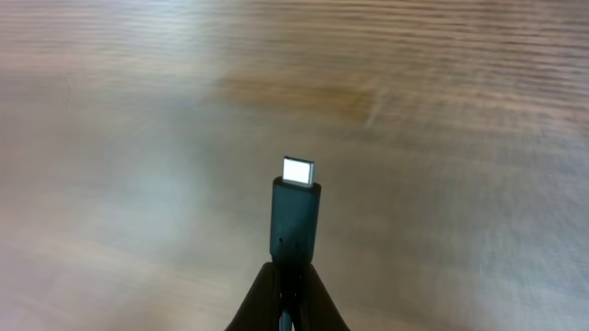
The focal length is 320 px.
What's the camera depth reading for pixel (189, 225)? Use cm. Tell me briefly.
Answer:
Estimated at 21.4 centimeters.
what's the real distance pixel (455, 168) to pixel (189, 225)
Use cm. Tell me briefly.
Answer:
Roughly 16.6 centimeters.
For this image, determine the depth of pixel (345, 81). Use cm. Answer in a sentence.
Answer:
That's 15.7 centimeters.
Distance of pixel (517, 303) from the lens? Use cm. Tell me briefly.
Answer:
Looks like 17.7 centimeters.
